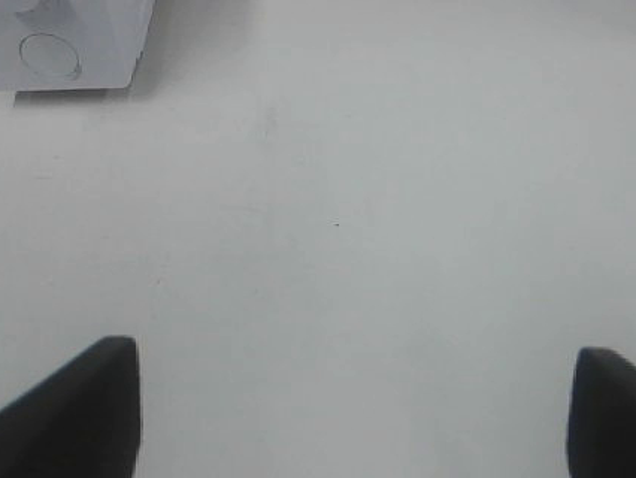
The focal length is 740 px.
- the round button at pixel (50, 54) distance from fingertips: 16.7 inches
